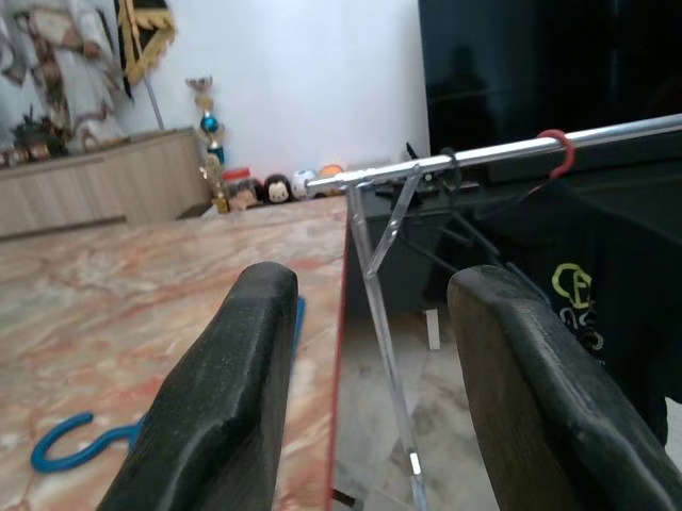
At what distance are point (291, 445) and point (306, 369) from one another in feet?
0.255

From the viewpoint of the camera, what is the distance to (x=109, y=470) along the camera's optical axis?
0.281 metres

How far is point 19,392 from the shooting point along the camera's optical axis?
1.284ft

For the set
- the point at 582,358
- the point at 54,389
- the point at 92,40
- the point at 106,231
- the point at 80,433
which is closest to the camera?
the point at 582,358

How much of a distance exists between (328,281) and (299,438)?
0.791 ft

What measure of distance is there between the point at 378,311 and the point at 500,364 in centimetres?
57.0

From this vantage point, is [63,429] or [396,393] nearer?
[63,429]

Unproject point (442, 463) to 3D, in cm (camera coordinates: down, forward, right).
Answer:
(52.3, 108.4, 24.0)

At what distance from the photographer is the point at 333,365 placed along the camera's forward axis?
1.155 feet

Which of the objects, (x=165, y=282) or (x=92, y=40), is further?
(x=92, y=40)

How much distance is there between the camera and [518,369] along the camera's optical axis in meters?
0.065

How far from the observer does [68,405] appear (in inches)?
14.11

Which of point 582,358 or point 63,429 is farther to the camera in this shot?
point 63,429

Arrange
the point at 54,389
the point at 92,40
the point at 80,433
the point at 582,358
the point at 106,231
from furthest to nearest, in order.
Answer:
the point at 92,40
the point at 106,231
the point at 54,389
the point at 80,433
the point at 582,358

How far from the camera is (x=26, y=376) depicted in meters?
0.417

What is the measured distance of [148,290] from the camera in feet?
1.897

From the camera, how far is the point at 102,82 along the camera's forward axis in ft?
4.418

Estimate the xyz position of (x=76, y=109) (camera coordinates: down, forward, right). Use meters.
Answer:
(-0.452, 1.300, -0.830)

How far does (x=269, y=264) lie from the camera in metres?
0.102

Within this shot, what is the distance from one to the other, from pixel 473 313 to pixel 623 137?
0.602 meters

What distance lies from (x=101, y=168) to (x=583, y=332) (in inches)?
43.28

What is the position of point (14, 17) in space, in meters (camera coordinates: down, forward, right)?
(-0.681, 1.216, -0.949)

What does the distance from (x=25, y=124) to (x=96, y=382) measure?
110.3cm
